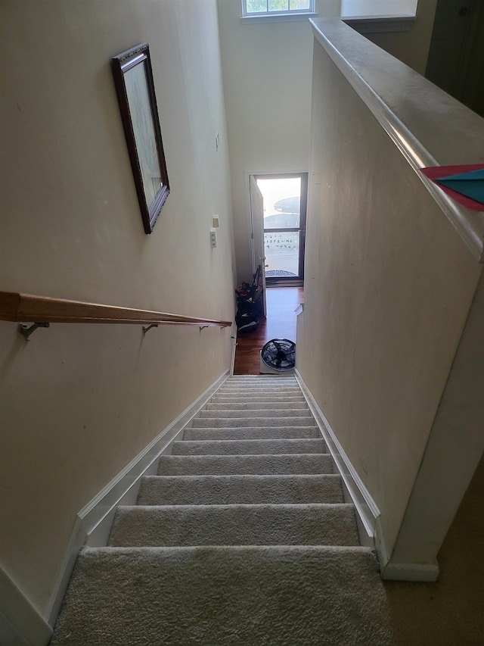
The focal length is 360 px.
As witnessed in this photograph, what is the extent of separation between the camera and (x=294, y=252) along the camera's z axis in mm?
7414

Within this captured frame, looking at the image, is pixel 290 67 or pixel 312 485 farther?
pixel 290 67

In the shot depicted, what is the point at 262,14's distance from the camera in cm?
481

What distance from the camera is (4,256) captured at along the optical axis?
0.77 metres

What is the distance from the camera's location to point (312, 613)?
92 centimetres

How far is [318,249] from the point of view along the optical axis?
8.46 feet

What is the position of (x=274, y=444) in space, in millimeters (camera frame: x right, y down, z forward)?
(169, 638, 1910)

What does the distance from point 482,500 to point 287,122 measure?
5.63 m

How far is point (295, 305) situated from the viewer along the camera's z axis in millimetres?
6945

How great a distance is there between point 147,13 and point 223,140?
3525 mm

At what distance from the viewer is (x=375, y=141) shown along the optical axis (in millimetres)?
1144

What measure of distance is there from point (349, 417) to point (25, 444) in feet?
3.86

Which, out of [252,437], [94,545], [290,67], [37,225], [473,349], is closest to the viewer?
[473,349]

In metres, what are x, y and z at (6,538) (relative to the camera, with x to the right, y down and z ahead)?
(-0.50, 0.46, 0.78)

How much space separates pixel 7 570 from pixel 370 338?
112 cm

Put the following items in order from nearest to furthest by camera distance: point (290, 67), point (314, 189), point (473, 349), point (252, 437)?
1. point (473, 349)
2. point (252, 437)
3. point (314, 189)
4. point (290, 67)

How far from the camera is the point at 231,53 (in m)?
5.03

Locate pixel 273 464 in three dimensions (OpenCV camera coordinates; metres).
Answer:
(0.14, 0.64, 1.66)

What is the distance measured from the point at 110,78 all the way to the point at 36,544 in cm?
148

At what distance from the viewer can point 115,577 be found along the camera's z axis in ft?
3.31

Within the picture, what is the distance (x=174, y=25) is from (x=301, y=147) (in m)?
3.68

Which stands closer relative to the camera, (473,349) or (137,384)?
(473,349)
